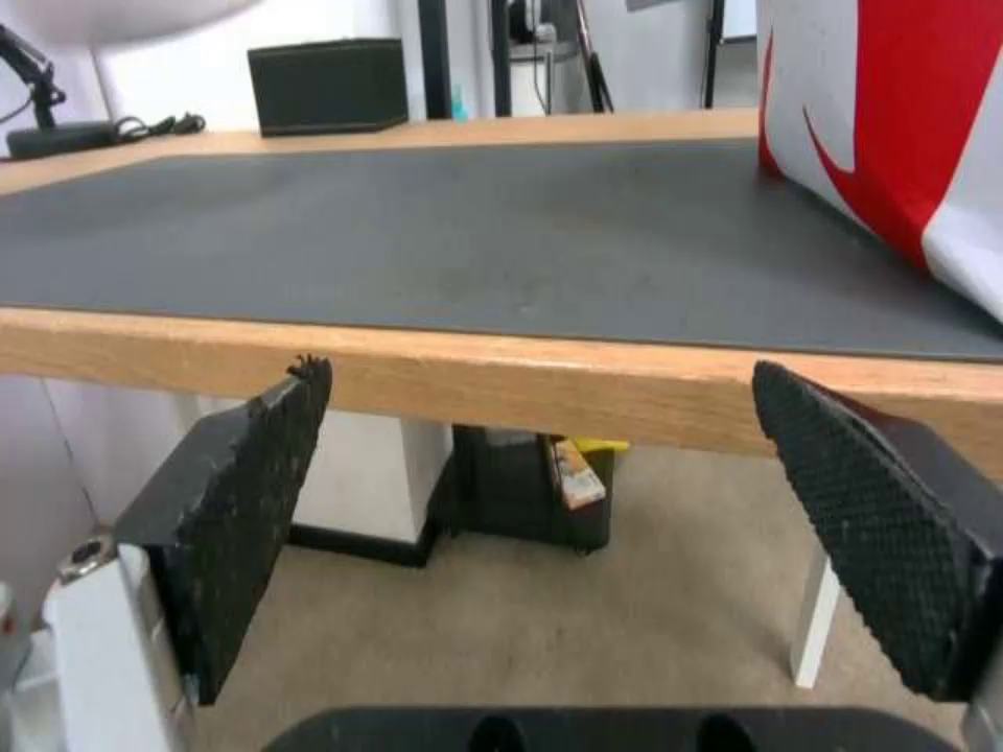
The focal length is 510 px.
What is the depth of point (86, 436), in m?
1.196
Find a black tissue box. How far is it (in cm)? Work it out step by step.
Position in the image: (325, 87)
Opposite edges: (254, 94), (404, 81)
Apparent span = sqrt((404 - 254)^2 + (94 - 81)^2) = 151 px
Physical span ≈ 22.4 cm
Depth = focal length * physical span / apparent span = 510 * 22.4 / 151 = 75.7 cm
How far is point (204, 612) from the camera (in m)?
0.074
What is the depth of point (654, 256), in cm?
29.9
